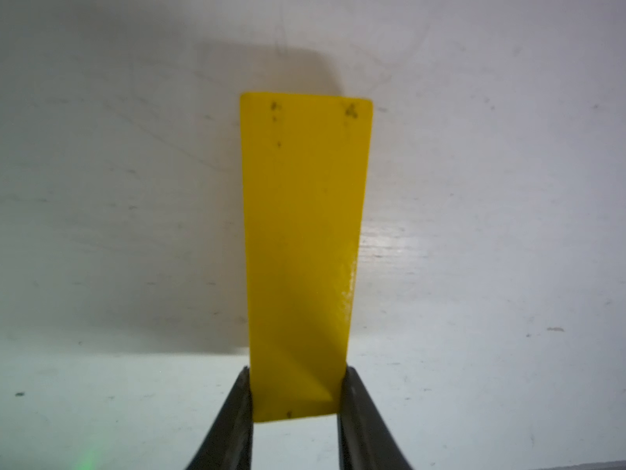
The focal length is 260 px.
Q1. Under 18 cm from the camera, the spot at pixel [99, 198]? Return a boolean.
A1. True

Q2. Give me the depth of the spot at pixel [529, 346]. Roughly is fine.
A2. 13 cm

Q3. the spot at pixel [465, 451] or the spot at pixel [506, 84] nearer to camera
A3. The spot at pixel [506, 84]

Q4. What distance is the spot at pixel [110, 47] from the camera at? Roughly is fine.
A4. 6 cm

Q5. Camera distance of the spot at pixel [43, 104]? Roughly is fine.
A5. 6 cm

